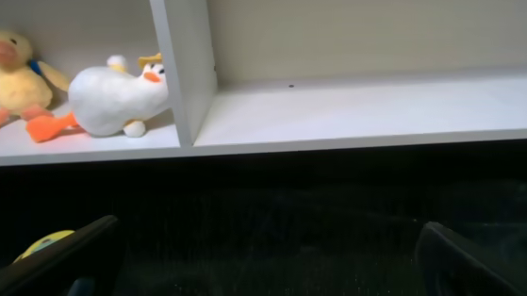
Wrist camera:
How far forward along the gripper's axis does the yellow duck plush located at (13, 78) sit relative to the gripper's fingertips? Answer: about 29.6 centimeters
Tell me the sideways offset of the white goose plush located at (116, 99) relative to the end effector. Answer: left: 16.4 centimeters
does the gripper need to shift left to line up with the yellow duck plush located at (13, 78) Answer: yes
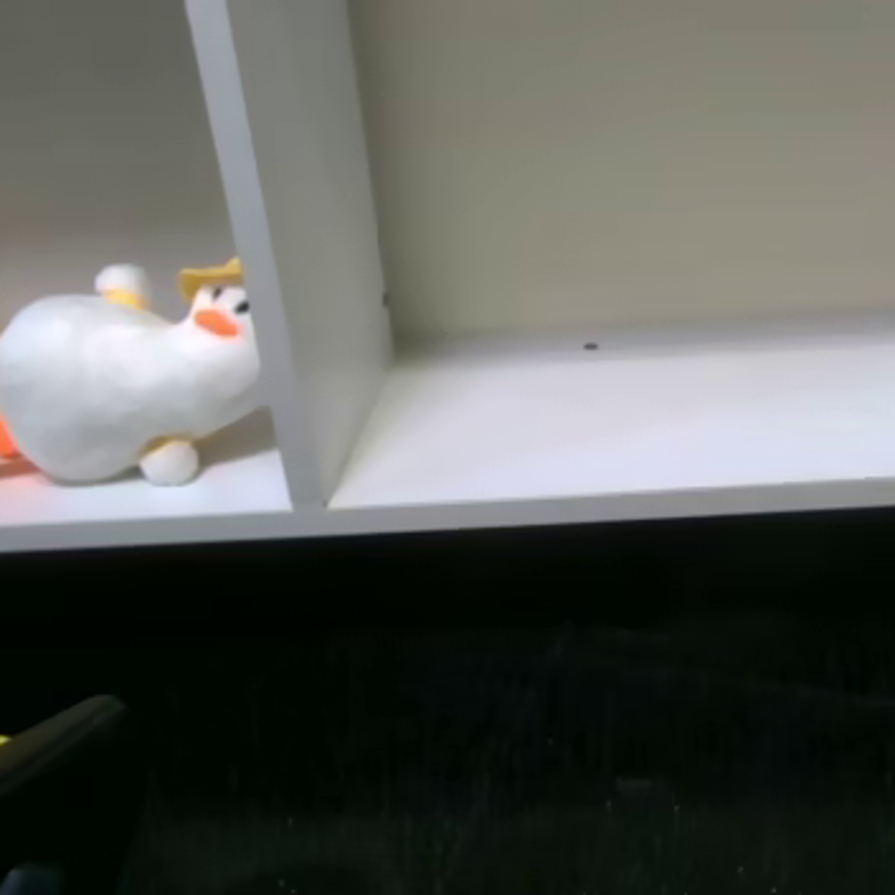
How far forward along the gripper's axis does the white goose plush sit relative to the gripper's fingertips? Answer: about 21.7 centimeters
Tell me the sideways offset of the white goose plush relative to the end effector. Answer: left: 16.3 centimeters
